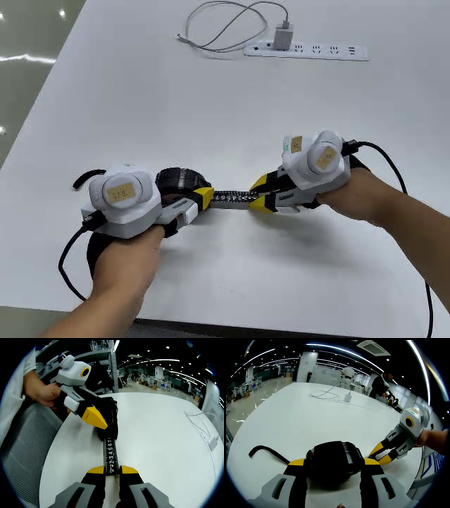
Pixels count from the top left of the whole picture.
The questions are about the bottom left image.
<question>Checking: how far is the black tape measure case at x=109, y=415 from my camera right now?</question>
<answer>Depth: 16.1 cm.</answer>
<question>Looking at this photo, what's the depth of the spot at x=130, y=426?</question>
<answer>21.5 cm.</answer>
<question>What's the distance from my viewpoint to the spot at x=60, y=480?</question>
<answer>Depth: 10.4 cm.</answer>
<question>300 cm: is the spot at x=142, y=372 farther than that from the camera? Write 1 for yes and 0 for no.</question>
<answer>1</answer>
